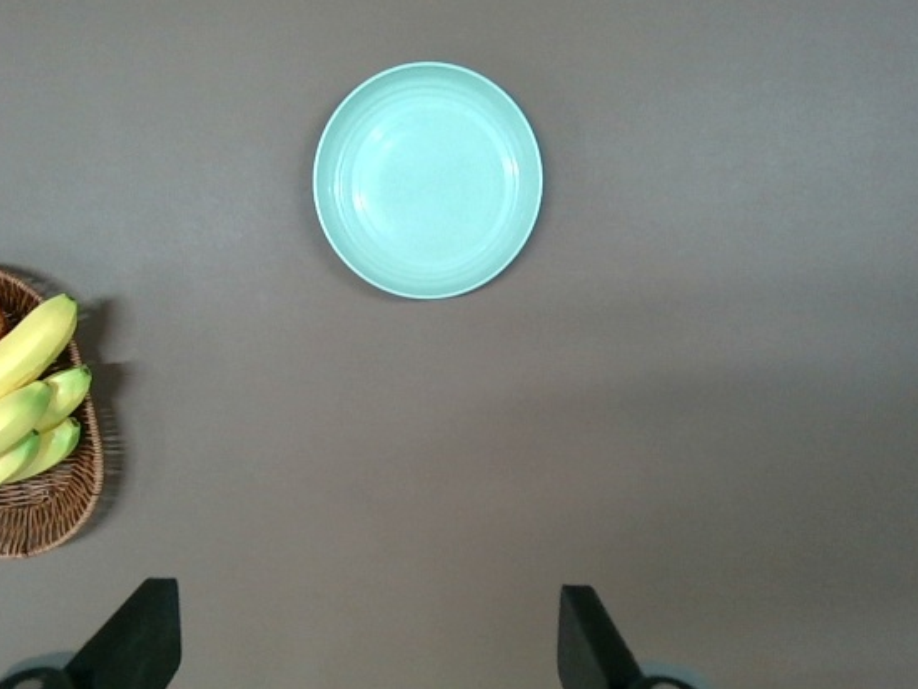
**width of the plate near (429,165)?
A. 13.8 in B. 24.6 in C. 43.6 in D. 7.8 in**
D. 7.8 in

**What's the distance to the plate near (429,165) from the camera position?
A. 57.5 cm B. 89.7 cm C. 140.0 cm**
A. 57.5 cm

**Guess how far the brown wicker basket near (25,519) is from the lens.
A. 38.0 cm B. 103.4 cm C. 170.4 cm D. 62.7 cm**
D. 62.7 cm

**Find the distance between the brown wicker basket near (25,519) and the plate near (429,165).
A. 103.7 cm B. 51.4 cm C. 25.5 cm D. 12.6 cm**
B. 51.4 cm

